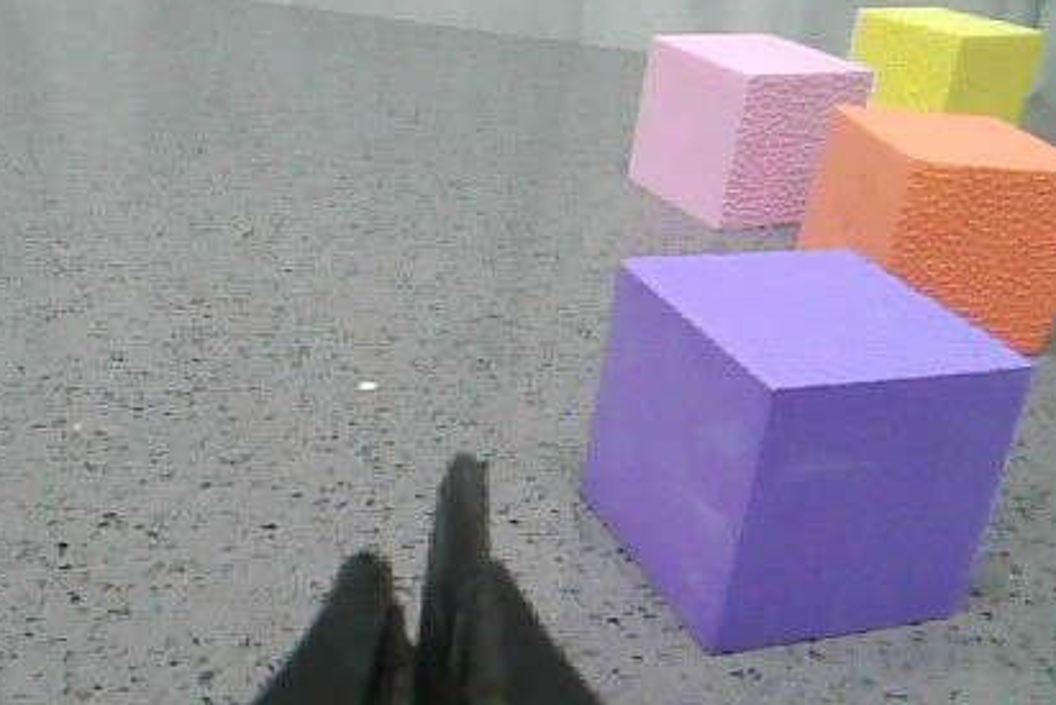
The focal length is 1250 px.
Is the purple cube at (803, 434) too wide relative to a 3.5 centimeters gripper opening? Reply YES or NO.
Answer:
YES
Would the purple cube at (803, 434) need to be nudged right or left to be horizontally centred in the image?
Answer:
Left
